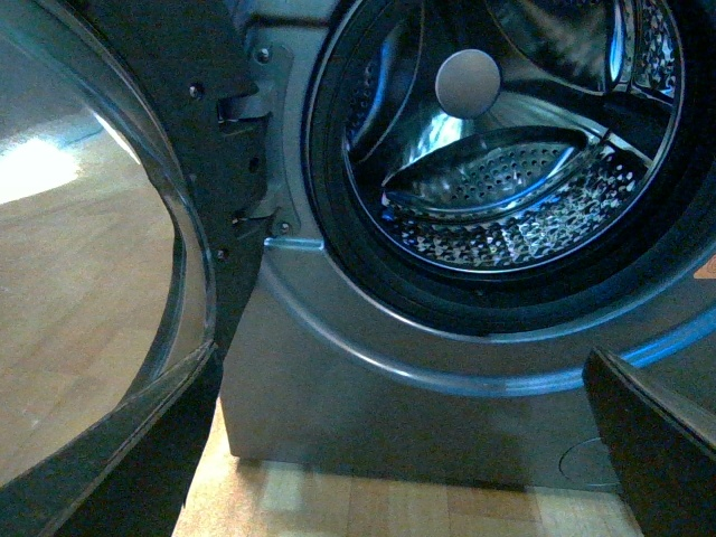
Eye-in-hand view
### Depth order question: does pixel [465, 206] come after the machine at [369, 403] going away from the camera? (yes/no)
yes

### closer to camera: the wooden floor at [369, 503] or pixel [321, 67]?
pixel [321, 67]

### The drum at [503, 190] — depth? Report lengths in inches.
That's 29.8in.

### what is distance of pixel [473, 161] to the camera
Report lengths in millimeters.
It's roughly 774mm from the lens.

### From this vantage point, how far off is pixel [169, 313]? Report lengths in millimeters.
Roughly 297mm from the viewpoint.

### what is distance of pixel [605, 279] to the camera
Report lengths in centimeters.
Approximately 44.5cm.

